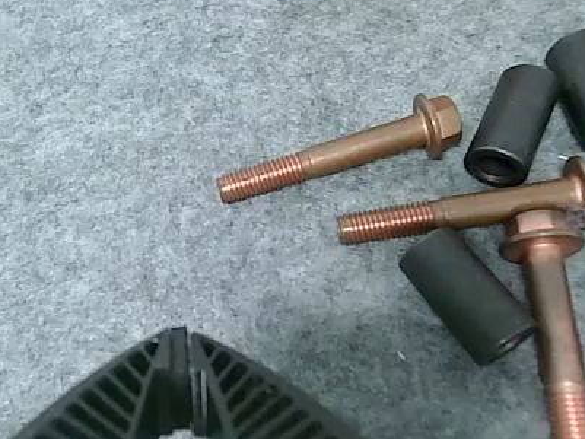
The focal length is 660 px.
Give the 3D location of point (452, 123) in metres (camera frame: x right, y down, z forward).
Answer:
(0.038, -0.023, 0.163)

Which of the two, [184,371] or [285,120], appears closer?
[184,371]

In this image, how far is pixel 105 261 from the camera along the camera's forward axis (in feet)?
0.508

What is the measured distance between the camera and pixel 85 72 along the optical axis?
17.5 centimetres

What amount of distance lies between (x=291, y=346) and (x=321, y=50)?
80 mm

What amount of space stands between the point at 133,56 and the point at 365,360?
0.099 meters

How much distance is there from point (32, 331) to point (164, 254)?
0.035 m

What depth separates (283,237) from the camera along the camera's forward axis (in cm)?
16.0

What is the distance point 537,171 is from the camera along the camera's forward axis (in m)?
0.173

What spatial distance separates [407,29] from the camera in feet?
0.605

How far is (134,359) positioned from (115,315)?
0.037 metres

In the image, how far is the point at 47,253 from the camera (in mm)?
157

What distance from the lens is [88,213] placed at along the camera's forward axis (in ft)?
0.525

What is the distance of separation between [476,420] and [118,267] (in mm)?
88

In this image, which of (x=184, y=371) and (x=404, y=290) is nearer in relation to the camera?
(x=184, y=371)

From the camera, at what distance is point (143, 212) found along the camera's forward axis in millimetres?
159

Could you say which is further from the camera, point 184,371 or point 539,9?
point 539,9

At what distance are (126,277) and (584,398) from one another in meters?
0.101

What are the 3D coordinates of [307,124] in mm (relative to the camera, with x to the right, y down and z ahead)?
(4, -24, 172)

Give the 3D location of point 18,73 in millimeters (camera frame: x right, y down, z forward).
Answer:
(-75, -40, 176)

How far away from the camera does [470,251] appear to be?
0.488 feet
